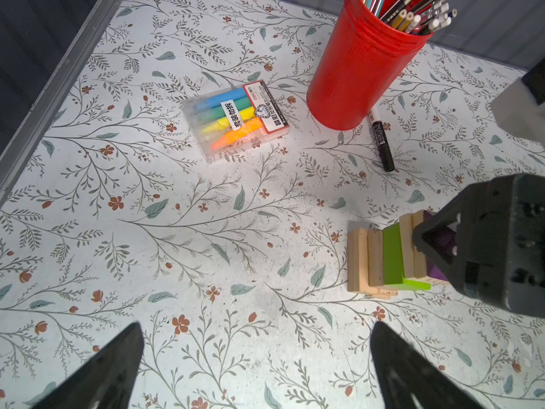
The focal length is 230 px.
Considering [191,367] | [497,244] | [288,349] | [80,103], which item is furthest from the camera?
[80,103]

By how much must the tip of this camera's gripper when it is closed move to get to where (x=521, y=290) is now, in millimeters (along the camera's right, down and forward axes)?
(134, -10, 32)

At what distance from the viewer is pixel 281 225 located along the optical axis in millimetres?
320

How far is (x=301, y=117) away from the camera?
1.277ft

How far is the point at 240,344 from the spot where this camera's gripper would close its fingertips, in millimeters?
199

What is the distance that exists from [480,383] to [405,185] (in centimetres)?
25.4

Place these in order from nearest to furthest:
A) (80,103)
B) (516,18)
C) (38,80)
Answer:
1. (80,103)
2. (38,80)
3. (516,18)

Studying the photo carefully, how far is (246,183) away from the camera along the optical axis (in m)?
0.330

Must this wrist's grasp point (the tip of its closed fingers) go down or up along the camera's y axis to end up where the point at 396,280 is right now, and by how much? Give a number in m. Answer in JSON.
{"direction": "down", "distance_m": 0.020}

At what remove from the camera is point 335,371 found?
10.80 inches

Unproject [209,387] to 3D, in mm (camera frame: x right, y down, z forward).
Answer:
(-69, 185, 243)

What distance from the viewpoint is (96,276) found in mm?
254

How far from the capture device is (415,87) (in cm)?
46.6

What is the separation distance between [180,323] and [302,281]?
15.5 cm

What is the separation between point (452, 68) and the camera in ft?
1.665

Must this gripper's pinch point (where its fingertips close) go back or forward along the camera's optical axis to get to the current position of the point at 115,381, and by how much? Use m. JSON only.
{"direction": "back", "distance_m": 0.019}

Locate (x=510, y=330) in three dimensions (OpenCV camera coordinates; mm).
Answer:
(323, 160, 336)

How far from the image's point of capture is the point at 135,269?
265 mm

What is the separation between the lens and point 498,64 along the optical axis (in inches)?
21.54

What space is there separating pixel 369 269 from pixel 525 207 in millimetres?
173

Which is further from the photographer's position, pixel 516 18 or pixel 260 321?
pixel 516 18

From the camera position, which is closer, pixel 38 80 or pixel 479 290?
pixel 479 290

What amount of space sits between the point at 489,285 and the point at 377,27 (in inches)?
9.95

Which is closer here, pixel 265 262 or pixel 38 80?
pixel 265 262

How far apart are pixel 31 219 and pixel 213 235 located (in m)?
0.219

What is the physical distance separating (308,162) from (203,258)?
0.672 ft

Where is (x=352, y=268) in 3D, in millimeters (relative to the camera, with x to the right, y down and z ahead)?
(102, 77, 306)
